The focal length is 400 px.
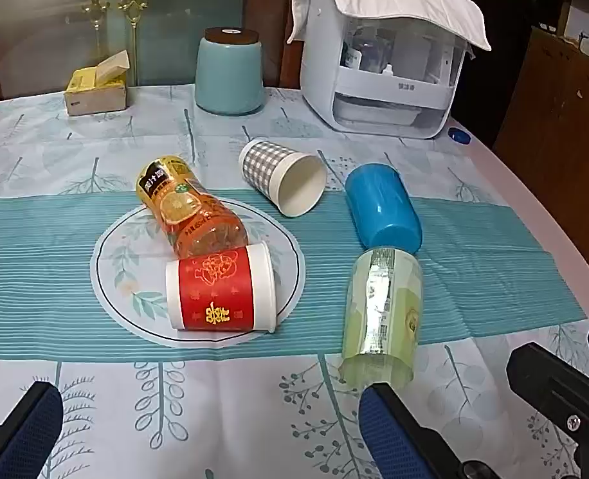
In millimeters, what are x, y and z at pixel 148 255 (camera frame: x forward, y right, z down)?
(354, -136, 14)

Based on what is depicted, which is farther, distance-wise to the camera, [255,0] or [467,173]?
[255,0]

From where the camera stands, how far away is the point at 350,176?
1.476 feet

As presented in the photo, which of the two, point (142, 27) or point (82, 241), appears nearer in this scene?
point (82, 241)

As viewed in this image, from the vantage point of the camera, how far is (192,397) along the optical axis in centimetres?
25.9

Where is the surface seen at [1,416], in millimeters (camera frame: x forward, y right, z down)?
(204, -204, 126)

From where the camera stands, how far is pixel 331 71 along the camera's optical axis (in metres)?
0.571

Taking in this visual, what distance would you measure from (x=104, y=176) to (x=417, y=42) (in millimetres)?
526

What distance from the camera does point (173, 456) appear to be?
22.2 cm

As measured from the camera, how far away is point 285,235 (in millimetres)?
415

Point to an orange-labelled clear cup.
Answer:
(190,214)

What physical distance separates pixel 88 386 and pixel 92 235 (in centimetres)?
17.2

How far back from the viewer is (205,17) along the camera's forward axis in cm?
68.5

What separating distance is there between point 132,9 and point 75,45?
135mm

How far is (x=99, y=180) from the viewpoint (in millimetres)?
435

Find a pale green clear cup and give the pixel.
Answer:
(382,314)

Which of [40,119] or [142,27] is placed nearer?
[40,119]

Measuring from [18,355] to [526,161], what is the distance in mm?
2359

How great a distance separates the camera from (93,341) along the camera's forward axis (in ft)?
0.898
